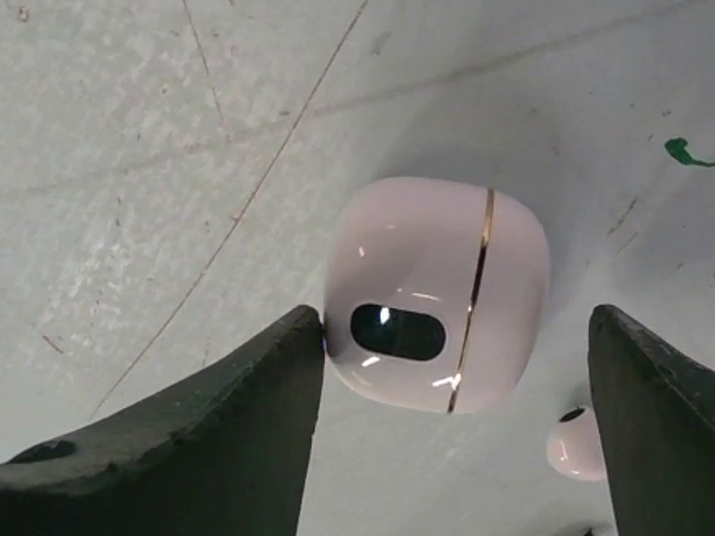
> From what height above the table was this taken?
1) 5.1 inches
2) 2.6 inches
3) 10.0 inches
1
